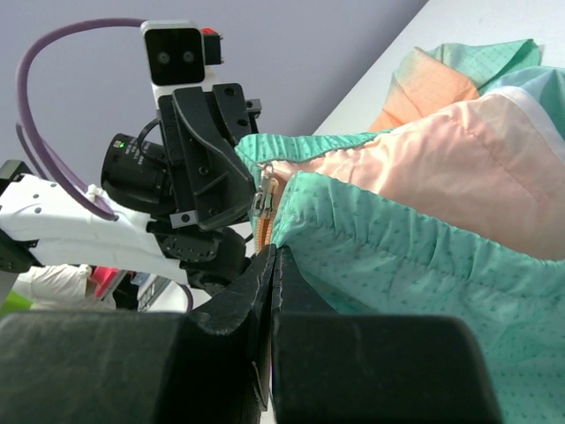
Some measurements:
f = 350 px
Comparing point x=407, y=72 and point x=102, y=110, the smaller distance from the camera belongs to point x=407, y=72.
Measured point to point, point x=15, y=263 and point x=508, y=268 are 50 centimeters apart.
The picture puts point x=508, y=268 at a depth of 13 centimeters.
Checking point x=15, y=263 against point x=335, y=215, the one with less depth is point x=335, y=215.
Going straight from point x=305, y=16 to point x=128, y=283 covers 114 centimeters.
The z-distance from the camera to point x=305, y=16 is 59 centimeters.
